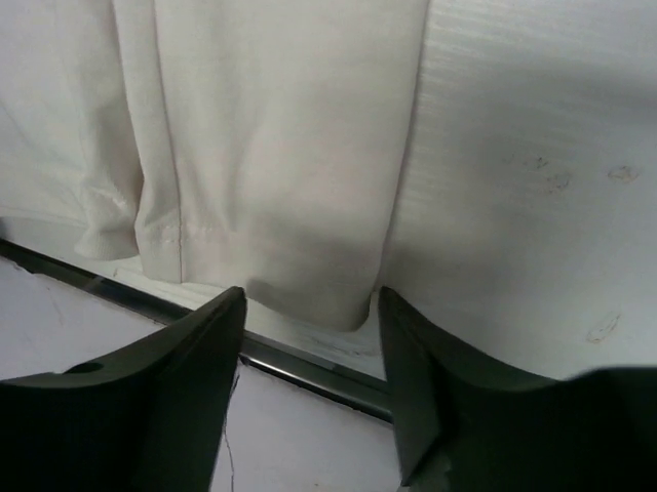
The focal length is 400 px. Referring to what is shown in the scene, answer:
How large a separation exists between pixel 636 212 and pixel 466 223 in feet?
0.144

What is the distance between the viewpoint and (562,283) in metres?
0.123

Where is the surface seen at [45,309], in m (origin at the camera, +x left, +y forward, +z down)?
(0.164, 0.230, 0.033)

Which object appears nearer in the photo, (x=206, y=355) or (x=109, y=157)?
(x=206, y=355)

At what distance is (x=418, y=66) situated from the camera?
0.354ft

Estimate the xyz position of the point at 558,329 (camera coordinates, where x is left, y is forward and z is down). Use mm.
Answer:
(-75, 131, 25)

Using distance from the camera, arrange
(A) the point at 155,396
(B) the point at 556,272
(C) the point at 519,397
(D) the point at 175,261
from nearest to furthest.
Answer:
1. (C) the point at 519,397
2. (A) the point at 155,396
3. (B) the point at 556,272
4. (D) the point at 175,261

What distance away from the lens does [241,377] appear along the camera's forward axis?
19.8cm

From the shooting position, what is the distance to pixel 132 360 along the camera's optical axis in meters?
0.080

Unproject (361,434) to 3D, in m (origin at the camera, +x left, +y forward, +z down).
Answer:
(-0.015, 0.188, 0.086)

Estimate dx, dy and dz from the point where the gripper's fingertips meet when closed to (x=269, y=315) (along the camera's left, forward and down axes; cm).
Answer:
(1.9, 2.4, 1.1)

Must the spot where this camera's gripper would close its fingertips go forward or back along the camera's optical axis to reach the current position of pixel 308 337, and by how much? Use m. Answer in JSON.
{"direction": "forward", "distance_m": 0.023}

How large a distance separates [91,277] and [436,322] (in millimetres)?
172

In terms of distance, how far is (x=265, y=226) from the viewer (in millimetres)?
151

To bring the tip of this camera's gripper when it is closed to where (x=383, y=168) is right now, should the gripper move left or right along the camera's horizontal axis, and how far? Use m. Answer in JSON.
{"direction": "right", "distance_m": 0.023}

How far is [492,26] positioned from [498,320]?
0.090 metres

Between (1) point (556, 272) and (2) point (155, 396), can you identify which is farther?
(1) point (556, 272)

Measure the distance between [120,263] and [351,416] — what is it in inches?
5.16

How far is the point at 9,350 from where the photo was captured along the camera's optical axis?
0.276 meters

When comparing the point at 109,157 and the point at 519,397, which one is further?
the point at 109,157

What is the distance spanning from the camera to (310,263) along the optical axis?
0.498ft

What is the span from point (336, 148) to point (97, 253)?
0.108m

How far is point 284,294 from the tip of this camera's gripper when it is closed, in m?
0.017

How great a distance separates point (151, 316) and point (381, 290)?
12.2 centimetres

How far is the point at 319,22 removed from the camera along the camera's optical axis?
11.0 cm

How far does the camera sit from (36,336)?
0.252 meters

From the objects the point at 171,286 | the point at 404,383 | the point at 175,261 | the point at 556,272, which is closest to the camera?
the point at 404,383
